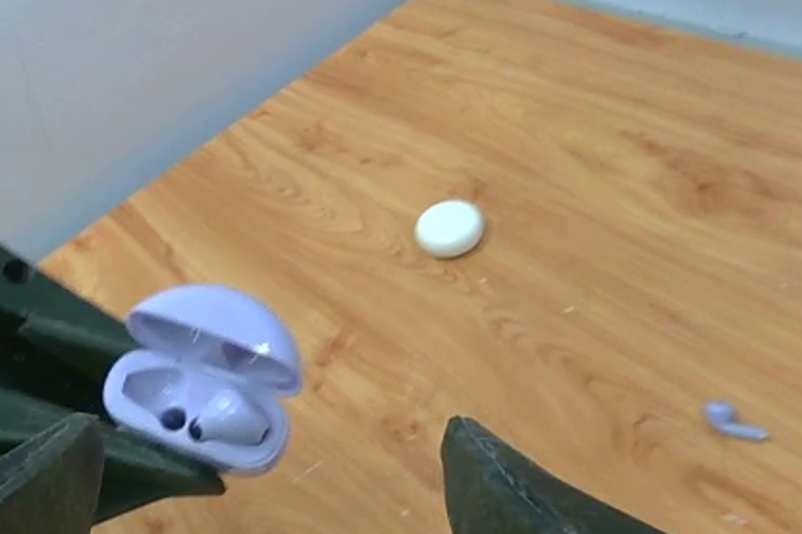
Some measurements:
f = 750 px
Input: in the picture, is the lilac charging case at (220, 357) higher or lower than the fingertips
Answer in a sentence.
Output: In the picture, the lilac charging case at (220, 357) appears higher than the fingertips.
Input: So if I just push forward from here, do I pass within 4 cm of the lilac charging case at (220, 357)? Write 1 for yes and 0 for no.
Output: 1
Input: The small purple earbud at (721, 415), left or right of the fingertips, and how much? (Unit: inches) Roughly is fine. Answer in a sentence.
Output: The left-right offset of the small purple earbud at (721, 415) with respect to the end effector is 9 in right.
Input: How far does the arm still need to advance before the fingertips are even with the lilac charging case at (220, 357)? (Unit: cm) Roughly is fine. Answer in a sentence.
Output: Along the gripper's pointing direction, the lilac charging case at (220, 357) lies ahead of the fingertips by 4 cm.
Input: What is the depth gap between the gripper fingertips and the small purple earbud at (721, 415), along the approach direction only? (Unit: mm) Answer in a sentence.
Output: The approach-axis offset between the TCP and the small purple earbud at (721, 415) is 150 mm.
